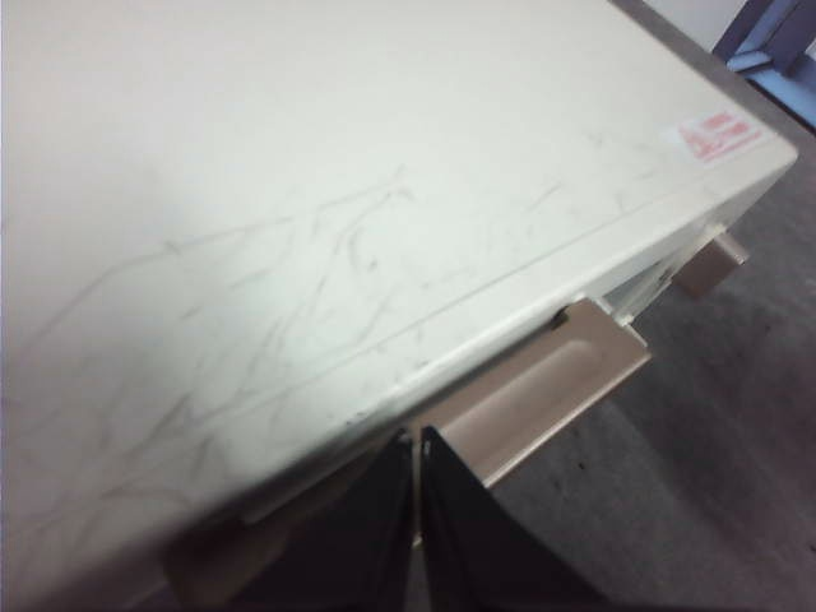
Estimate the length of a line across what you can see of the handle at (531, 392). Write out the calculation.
True size: about 2.3 cm
Edge pixels: (505, 360), (560, 428)
Apparent size = sqrt((560 - 505)^2 + (428 - 360)^2) = 87 px
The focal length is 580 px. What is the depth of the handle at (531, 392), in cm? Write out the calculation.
Depth = focal length * true size / apparent size = 580 * 2.3 / 87 = 15.3 cm
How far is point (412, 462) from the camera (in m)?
0.11
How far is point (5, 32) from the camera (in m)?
0.17
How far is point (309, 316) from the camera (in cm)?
13.3
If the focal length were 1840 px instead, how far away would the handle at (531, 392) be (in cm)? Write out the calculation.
Depth = focal length * true size / apparent size = 1840 * 2.3 / 87 = 48.6 cm
